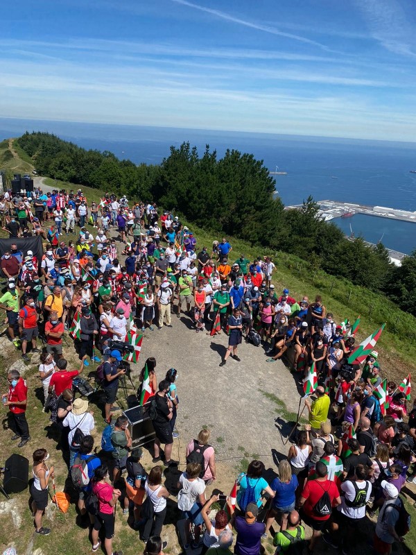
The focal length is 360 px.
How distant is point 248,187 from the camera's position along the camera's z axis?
38.7 m

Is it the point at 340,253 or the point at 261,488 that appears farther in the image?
the point at 340,253

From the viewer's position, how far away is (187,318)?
539 inches

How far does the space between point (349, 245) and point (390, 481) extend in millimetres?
40948

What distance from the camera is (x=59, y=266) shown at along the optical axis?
12.8 m

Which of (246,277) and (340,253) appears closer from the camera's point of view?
(246,277)

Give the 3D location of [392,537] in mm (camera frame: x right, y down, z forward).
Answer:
(2910, 4105, 5668)

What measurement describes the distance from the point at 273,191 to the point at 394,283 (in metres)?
18.9

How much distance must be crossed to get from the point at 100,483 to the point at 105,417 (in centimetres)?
320

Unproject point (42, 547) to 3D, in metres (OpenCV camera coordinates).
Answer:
(-2.66, 4.34, 5.77)

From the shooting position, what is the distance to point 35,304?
34.6ft

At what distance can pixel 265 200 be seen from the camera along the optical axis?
39.8 metres

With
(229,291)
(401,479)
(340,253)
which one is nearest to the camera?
(401,479)

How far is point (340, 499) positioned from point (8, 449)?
6.49 metres

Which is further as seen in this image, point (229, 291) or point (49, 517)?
point (229, 291)

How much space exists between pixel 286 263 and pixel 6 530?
80.4 feet

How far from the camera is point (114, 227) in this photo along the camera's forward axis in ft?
75.9

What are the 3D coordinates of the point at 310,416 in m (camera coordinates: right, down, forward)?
(2.28, 3.10, 8.01)

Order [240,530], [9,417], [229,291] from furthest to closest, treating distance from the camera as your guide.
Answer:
[229,291] > [9,417] > [240,530]

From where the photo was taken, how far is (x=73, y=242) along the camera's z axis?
18672 mm

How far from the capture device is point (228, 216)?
37.9 m

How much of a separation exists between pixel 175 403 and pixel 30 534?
3138mm

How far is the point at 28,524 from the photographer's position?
6.08m
